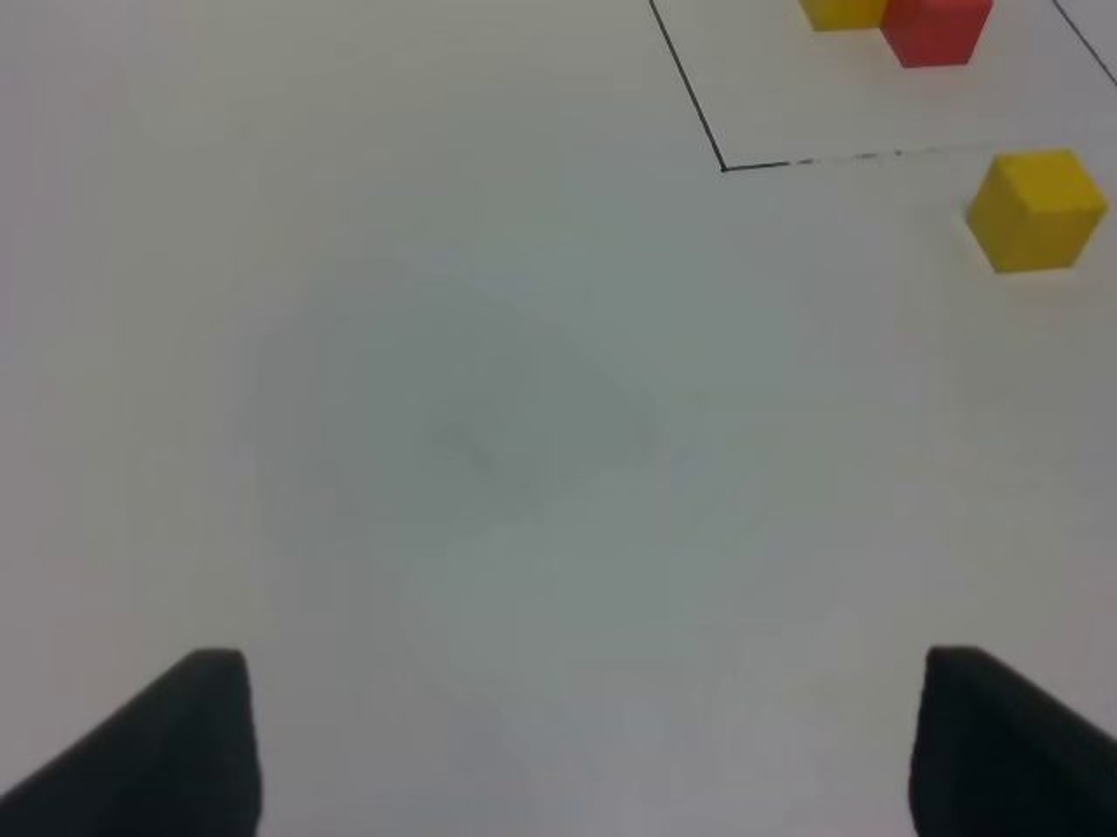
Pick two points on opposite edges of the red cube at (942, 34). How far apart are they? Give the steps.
Physical size: about 5.2 cm
Opposite edges: (884, 34), (979, 34)
Apparent size = 979 - 884 = 95 px
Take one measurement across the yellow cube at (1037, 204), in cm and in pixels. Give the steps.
Physical size: about 5.3 cm
Opposite edges: (1033, 154), (1042, 268)
Apparent size = sqrt((1042 - 1033)^2 + (268 - 154)^2) = 114 px
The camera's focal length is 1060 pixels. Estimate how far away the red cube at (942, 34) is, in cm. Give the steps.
Depth = focal length * physical size / apparent size = 1060 * 5.2 / 95 = 58.0 cm
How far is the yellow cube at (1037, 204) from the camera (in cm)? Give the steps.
Depth = focal length * physical size / apparent size = 1060 * 5.3 / 114 = 49.3 cm
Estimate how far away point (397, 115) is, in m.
0.562
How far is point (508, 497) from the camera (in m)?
0.420
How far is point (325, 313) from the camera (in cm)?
47.7
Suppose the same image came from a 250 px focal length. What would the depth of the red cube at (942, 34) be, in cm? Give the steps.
Depth = focal length * physical size / apparent size = 250 * 5.2 / 95 = 13.7 cm
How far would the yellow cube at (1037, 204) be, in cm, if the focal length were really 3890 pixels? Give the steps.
Depth = focal length * physical size / apparent size = 3890 * 5.3 / 114 = 180.9 cm
